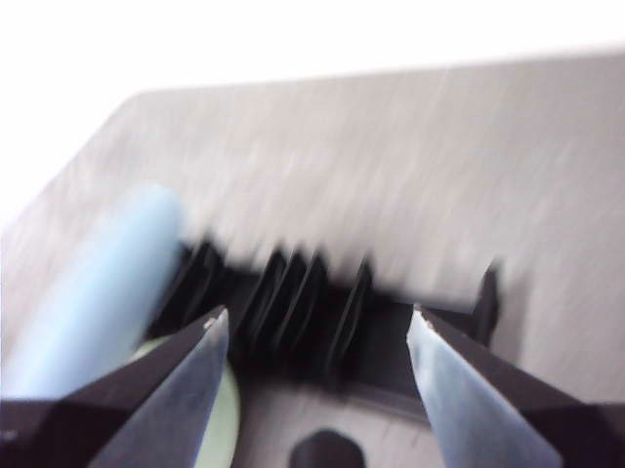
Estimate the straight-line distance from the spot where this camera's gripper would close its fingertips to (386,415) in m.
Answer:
0.294

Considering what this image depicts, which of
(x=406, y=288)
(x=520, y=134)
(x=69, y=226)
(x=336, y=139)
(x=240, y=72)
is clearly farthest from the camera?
(x=240, y=72)

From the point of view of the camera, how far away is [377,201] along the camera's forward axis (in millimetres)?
544

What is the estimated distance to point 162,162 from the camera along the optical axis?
754mm

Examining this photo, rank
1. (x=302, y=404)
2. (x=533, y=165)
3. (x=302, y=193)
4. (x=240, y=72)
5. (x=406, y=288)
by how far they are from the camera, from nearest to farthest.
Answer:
(x=302, y=404) → (x=406, y=288) → (x=533, y=165) → (x=302, y=193) → (x=240, y=72)

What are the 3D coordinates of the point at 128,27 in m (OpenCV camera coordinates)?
(-0.378, -0.405, 0.873)

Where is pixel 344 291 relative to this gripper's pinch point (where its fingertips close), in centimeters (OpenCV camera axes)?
(2.6, 3.6, 33.2)

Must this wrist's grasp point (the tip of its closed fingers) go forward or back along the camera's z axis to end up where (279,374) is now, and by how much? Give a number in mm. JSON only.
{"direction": "forward", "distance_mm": 291}

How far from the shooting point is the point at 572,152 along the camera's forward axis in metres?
0.493

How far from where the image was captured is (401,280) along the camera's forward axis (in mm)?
463

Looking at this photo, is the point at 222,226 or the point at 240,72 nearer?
the point at 222,226

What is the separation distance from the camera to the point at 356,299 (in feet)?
1.336

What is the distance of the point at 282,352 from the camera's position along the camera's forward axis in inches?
14.94

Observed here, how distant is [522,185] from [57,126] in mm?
931

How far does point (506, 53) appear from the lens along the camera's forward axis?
631 mm

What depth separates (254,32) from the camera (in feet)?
2.547

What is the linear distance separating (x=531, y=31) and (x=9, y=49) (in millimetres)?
938

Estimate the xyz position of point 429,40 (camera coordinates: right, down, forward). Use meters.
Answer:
(0.166, -0.294, 0.675)

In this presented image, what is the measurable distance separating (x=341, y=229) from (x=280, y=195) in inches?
4.67

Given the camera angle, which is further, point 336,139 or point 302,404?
point 336,139

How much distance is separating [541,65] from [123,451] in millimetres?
669

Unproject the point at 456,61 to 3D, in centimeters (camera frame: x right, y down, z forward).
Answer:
(20.2, -25.4, 65.5)

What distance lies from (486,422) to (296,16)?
75.4cm

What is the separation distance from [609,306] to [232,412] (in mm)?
353

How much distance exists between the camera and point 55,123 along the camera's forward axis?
37.26 inches

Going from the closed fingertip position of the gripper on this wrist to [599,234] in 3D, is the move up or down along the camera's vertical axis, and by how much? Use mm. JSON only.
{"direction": "up", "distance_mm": 24}
